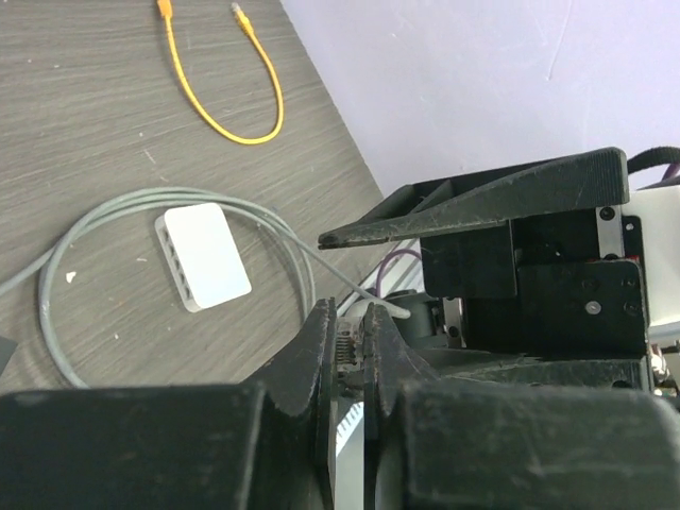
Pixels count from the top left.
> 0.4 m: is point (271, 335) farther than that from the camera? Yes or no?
Yes.
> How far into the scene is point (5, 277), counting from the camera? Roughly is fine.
36 cm.
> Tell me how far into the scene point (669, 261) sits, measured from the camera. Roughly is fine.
18 cm.
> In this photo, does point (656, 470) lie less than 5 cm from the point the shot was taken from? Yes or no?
Yes.
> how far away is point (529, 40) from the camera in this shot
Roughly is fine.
63 cm.
